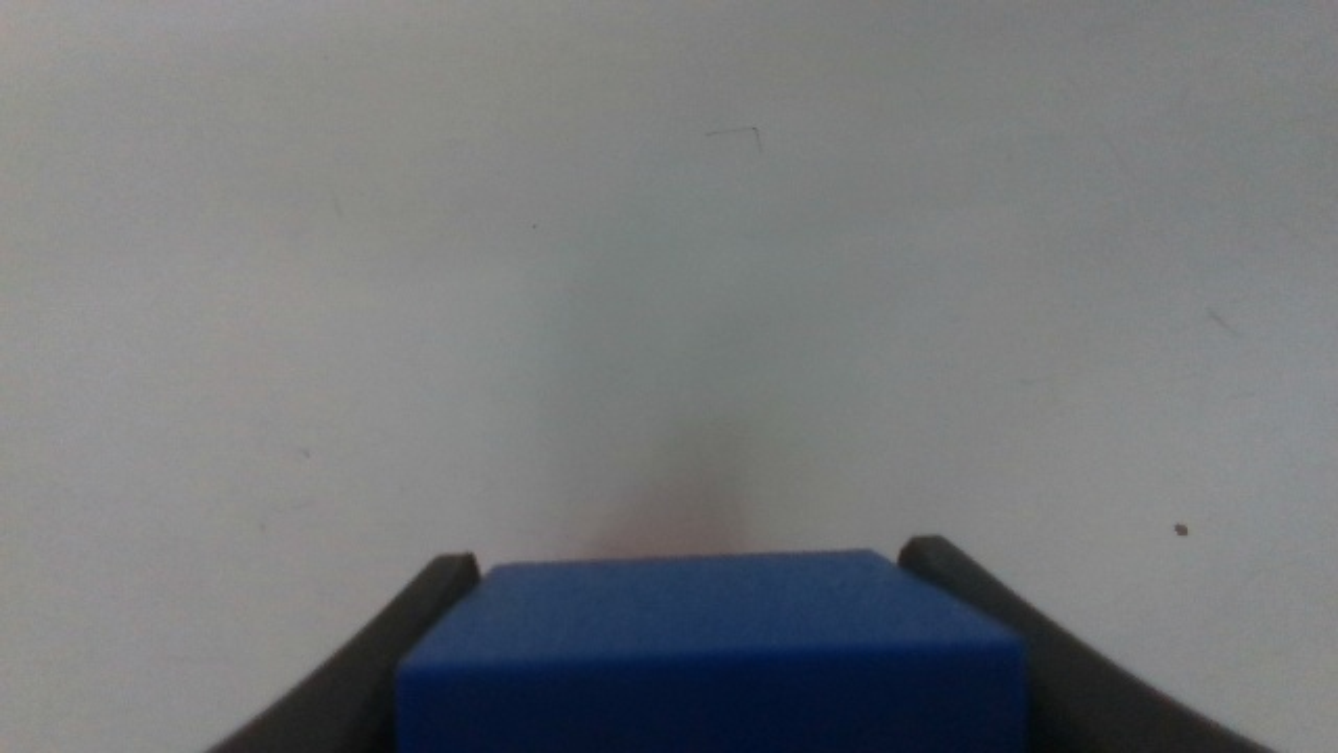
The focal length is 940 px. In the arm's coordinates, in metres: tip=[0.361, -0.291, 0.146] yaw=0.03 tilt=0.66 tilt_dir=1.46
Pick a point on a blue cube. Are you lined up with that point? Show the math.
Blue cube: at (711, 649)
Spot straight below the gripper: (709, 608)
Gap right in the picture ≈ -0.004 m
Gap up in the picture ≈ -0.005 m
Picture right, in the arm's axes = (cos(yaw), sin(yaw)) = (cos(0.03), sin(0.03)) = (1.000, 0.030)
Picture up, in the arm's axes = (-sin(yaw), cos(yaw)) = (-0.030, 1.000)
Move = gap right * picture right + gap up * picture up = -0.004 * (1.000, 0.030) + (-0.005) * (-0.030, 1.000) = (-0.004, -0.005) m
Target = tip + move = (0.361, -0.291) + (-0.004, -0.005) = (0.357, -0.296) m
Distance to move = sqrt((-0.004)^2 + (-0.005)^2) = 0.006 m
Lined up (within 0.02 m)? 0.006 < 0.02, so yes
